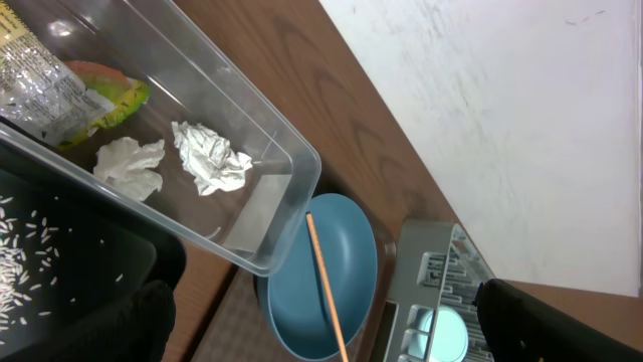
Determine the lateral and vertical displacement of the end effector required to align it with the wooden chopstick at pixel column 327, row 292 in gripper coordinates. 0.2 inches right; 10.1 inches down
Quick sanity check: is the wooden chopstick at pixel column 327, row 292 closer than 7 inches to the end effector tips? no
